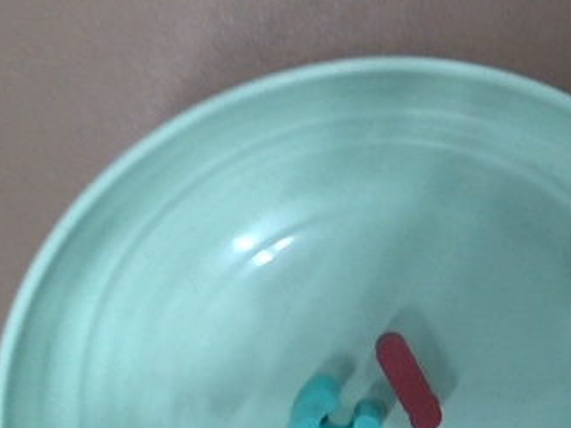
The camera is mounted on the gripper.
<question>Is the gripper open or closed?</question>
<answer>I can't tell, because the gripper's fingers aren't clearly visible in the photo.</answer>
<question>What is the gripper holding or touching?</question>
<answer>No gripper can be made out for certain in this photo, so I can't tell whether it is holding anything.</answer>
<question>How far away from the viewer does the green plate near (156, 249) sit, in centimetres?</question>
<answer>About 17.4 cm.</answer>
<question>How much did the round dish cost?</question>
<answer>The photo can't show that.</answer>
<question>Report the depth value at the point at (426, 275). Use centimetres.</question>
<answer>The depth is 17.4 cm.</answer>
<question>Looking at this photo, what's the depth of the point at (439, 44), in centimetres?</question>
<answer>Maybe 17.0 cm.</answer>
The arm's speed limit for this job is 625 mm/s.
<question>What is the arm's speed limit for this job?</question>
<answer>625 mm/s</answer>
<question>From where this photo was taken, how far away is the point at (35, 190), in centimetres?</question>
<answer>The point at (35, 190) sits about 18.5 cm away.</answer>
